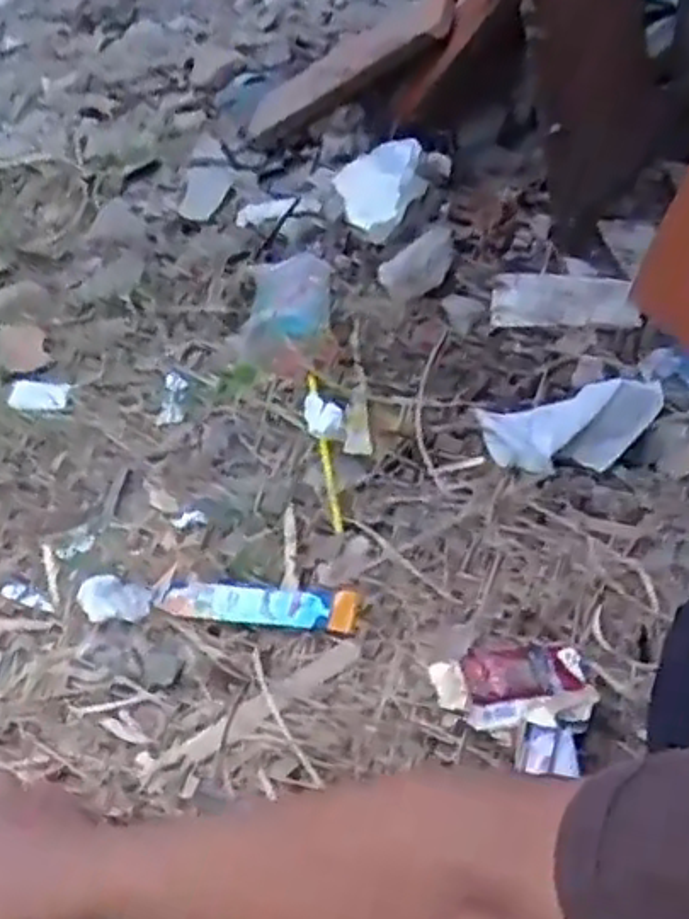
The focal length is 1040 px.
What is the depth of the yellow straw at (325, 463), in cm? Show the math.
Endpoints: (312, 373), (339, 534)
True span ≈ 13.9 cm
Apparent span = √((339 − 312)² + (534 − 373)²) = 163 px
Depth = focal length × true span / apparent span = 1040 × 13.9 / 163 = 88.7 cm
